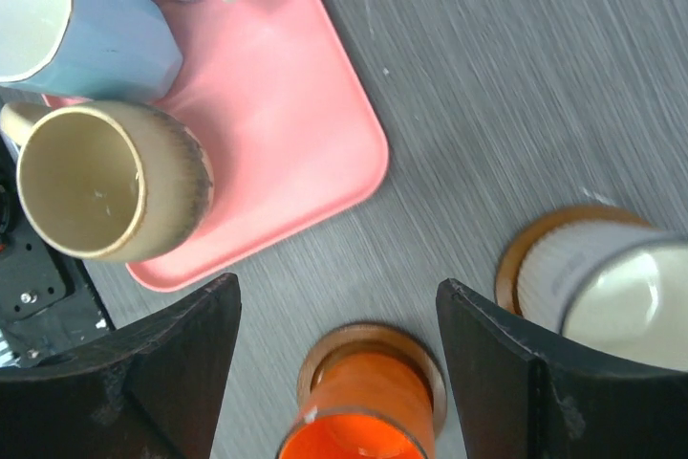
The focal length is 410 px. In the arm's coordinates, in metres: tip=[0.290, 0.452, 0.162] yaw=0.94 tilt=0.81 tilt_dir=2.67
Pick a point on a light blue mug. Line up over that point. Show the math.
Light blue mug: pixel (71, 48)
Going straight down, the gripper lands at: (374, 244)
Gap right in the picture ≈ -0.140 m
Gap up in the picture ≈ 0.104 m
Picture right, in the arm's axes = (cos(yaw), sin(yaw)) = (cos(0.94), sin(0.94)) = (0.590, 0.808)
Picture up, in the arm's axes = (-sin(yaw), cos(yaw)) = (-0.808, 0.590)
Move = gap right × picture right + gap up × picture up = -0.140 × (0.590, 0.808) + 0.104 × (-0.808, 0.590) = (-0.167, -0.052) m
Goal = tip + move = (0.290, 0.452) + (-0.167, -0.052) = (0.123, 0.400) m
Length of the move = √((-0.167)² + (-0.052)²) = 0.175 m
Lined up to begin with (within 0.02 m)? 0.175 ≥ 0.02, so no
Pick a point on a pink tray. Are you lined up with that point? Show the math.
Pink tray: pixel (268, 98)
Going straight down, the gripper lands at: (374, 244)
Gap right in the picture ≈ -0.076 m
Gap up in the picture ≈ 0.103 m
Picture right, in the arm's axes = (cos(yaw), sin(yaw)) = (cos(0.94), sin(0.94)) = (0.590, 0.808)
Picture up, in the arm's axes = (-sin(yaw), cos(yaw)) = (-0.808, 0.590)
Move = gap right × picture right + gap up × picture up = -0.076 × (0.590, 0.808) + 0.103 × (-0.808, 0.590) = (-0.128, -0.001) m
Goal = tip + move = (0.290, 0.452) + (-0.128, -0.001) = (0.162, 0.451) m
Length of the move = √((-0.128)² + (-0.001)²) = 0.128 m
Lined up (within 0.02 m)? 0.128 ≥ 0.02, so no
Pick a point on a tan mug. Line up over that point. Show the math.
Tan mug: pixel (113, 171)
Going straight down, the gripper lands at: (374, 244)
Gap right in the picture ≈ -0.170 m
Gap up in the picture ≈ 0.049 m
Picture right, in the arm's axes = (cos(yaw), sin(yaw)) = (cos(0.94), sin(0.94)) = (0.590, 0.808)
Picture up, in the arm's axes = (-sin(yaw), cos(yaw)) = (-0.808, 0.590)
Move = gap right × picture right + gap up × picture up = -0.170 × (0.590, 0.808) + 0.049 × (-0.808, 0.590) = (-0.140, -0.108) m
Goal = tip + move = (0.290, 0.452) + (-0.140, -0.108) = (0.150, 0.344) m
Length of the move = √((-0.140)² + (-0.108)²) = 0.177 m
Lined up to begin with (within 0.02 m)? 0.177 ≥ 0.02, so no
